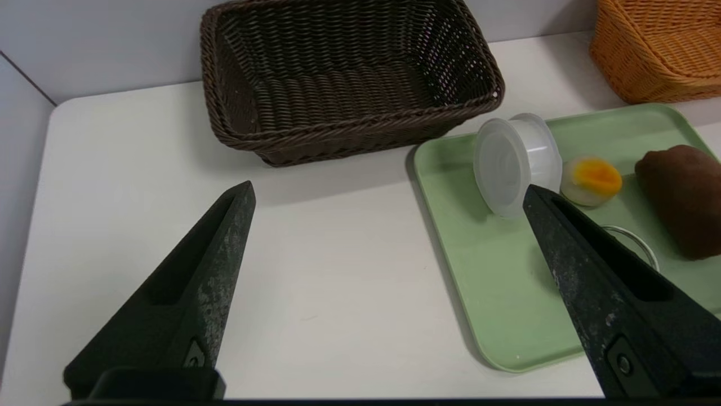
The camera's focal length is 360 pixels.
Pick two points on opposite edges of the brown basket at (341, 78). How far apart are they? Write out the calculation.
Physical size ≈ 30.0 cm
Edges: (204, 85), (499, 72)
Size in pixels = √((499 − 204)² + (85 − 72)²) = 295 px
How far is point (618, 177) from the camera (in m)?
0.407
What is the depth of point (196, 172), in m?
0.431
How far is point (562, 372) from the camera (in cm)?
34.3
